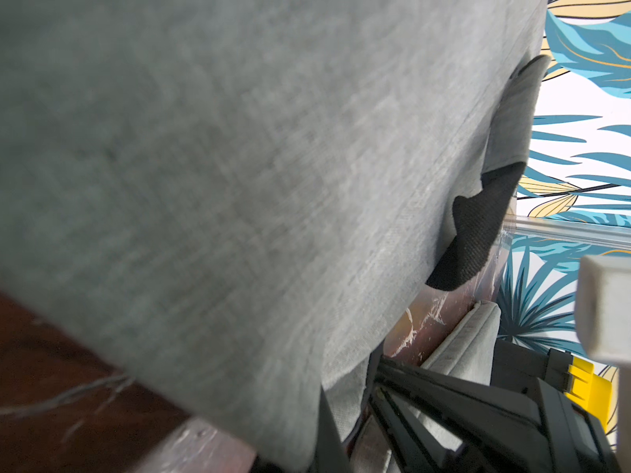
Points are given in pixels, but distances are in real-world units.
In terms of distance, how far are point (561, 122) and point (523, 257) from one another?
0.376 m

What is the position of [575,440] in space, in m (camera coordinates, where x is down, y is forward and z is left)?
(0.080, 0.117, -0.108)

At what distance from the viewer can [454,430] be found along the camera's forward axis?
0.118 metres

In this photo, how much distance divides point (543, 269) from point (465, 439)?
780 mm

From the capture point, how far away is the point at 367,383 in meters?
0.138

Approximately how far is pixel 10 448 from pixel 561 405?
20.3cm

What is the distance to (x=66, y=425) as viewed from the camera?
56 millimetres

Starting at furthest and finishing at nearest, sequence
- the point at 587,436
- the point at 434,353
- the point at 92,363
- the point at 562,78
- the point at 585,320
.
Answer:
the point at 562,78 > the point at 434,353 > the point at 587,436 > the point at 585,320 > the point at 92,363

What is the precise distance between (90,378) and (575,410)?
0.205m

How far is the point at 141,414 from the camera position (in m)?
0.068

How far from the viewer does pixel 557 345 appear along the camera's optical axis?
63.4 centimetres

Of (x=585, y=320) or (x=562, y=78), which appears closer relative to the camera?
(x=585, y=320)

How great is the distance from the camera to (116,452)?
0.065 m

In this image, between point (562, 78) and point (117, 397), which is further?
point (562, 78)

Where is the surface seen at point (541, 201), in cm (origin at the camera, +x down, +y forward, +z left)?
(-7.8, 66.5, -53.4)

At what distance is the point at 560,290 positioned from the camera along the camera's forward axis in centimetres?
67.2

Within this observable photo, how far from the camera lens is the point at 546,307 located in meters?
0.672

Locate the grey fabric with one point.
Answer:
[208, 205]
